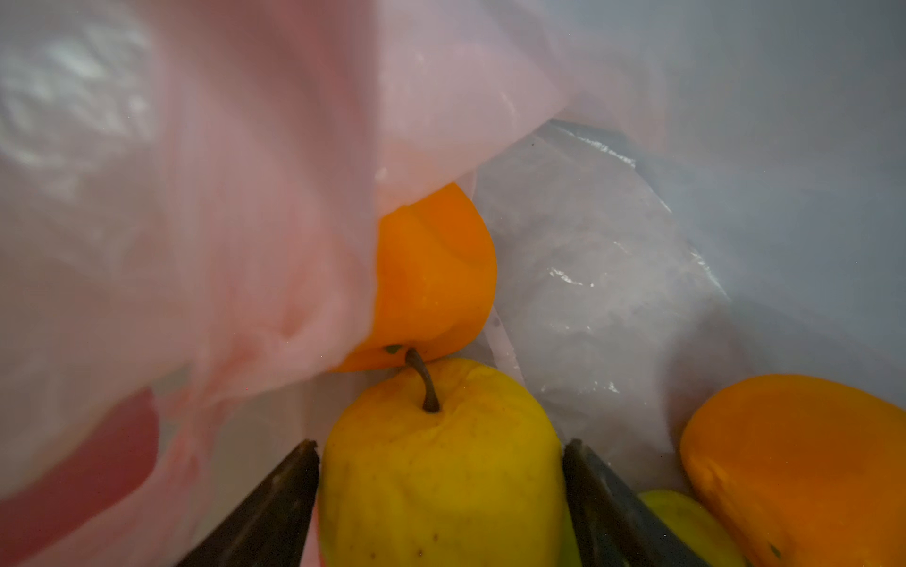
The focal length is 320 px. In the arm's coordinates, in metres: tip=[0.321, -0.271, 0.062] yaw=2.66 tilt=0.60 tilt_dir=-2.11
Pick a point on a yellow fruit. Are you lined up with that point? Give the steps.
Yellow fruit: at (441, 500)
Spot straight below the gripper: (439, 461)
Error right in the picture ~ 0.000 m
Error up in the picture ~ 0.001 m
Picture right, in the arm's axes = (cos(yaw), sin(yaw)) = (cos(2.66), sin(2.66)) = (-0.886, 0.463)
Picture up, in the arm's axes = (-sin(yaw), cos(yaw)) = (-0.463, -0.886)
Move = error right * picture right + error up * picture up = 0.000 * (-0.886, 0.463) + 0.001 * (-0.463, -0.886) = (0.000, -0.001) m
Target = tip + move = (0.321, -0.271) + (0.000, -0.001) = (0.321, -0.272) m
Distance to move = sqrt(0.000**2 + (-0.001)**2) = 0.001 m
Lined up (within 0.02 m)? 0.001 < 0.02, so yes
